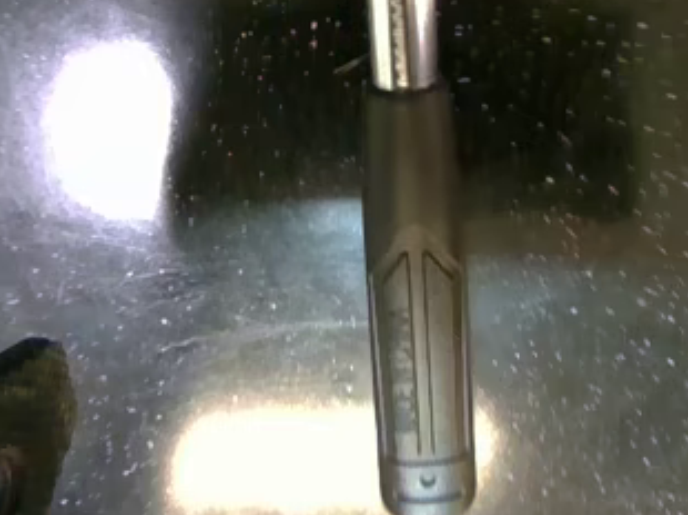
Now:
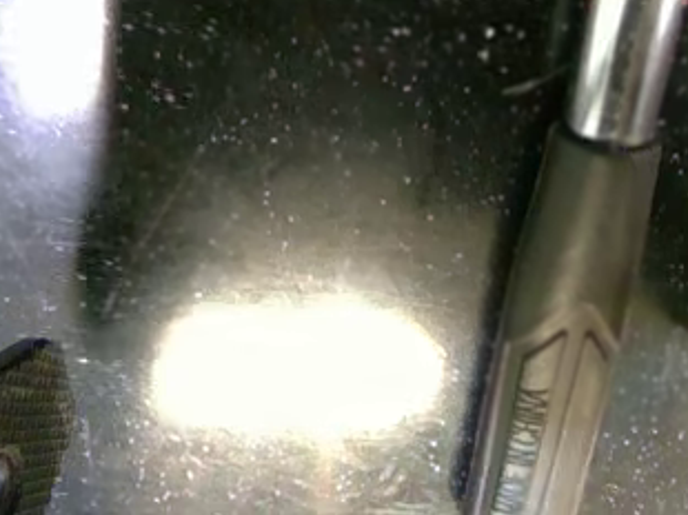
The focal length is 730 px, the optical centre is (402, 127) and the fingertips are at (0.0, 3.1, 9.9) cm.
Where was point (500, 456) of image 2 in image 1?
[387, 379]
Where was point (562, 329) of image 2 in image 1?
[403, 251]
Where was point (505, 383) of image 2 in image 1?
[377, 311]
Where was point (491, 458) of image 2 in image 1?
[382, 384]
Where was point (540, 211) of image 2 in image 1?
[369, 158]
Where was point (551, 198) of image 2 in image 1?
[373, 145]
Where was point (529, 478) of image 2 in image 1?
[413, 394]
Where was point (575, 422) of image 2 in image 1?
[438, 334]
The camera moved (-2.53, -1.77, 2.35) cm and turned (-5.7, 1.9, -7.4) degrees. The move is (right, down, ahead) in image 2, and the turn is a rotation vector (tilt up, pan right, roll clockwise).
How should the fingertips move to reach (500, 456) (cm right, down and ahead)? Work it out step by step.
Match in image 1: (387, 379)
Lens distortion: small
Without the rotation = (387, 379) rotated by (5.7, -1.9, 7.4) degrees = (337, 295)
Shift in x = 337 - 500 = -163 px
Pixels from centre = 337 - 402 = -65 px
Depth = (focal length × move right - pixels from centre × move ahead) / shift = (730 × (-2.53) - (-65) × 2.35) / (-163) = (-1846.9 - (-152.75)) / (-163) = -1694.15 / (-163) = 10.4 cm
Right of the camera = (x - centre x) × depth / focal length = (500 - 402) × 10.4 / 730 = 1.4 cm
Down from the camera = (y - centre y) × depth / focal length = (456 - 127) × 10.4 / 730 = 4.7 cm
Offset = (right, down, depth) - fingertips = (1.4, 4.7, 10.4) - (0.0, 3.1, 9.9) = (1.4, 1.6, 0.5) cm
If I closed now, would that point be between the fingertips? maybe
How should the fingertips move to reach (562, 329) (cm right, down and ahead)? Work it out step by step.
Match in image 1: (403, 251)
Lens distortion: small
Without the rotation = (403, 251) rotated by (5.7, -1.9, 7.4) degrees = (368, 175)
Shift in x = 368 - 562 = -194 px
Pixels from centre = 368 - 402 = -34 px
Depth = (focal length × move right - pixels from centre × move ahead) / shift = (730 × (-2.53) - (-34) × 2.35) / (-194) = (-1846.9 - (-79.9)) / (-194) = -1767 / (-194) = 9.1 cm
Right of the camera = (x - centre x) × depth / focal length = (562 - 402) × 9.1 / 730 = 2.0 cm
Down from the camera = (y - centre y) × depth / focal length = (329 - 127) × 9.1 / 730 = 2.5 cm
Offset = (right, down, depth) - fingertips = (2.0, 2.5, 9.1) - (0.0, 3.1, 9.9) = (2.0, -0.6, -0.8) cm
If I closed now, would that point be between the fingertips? yes
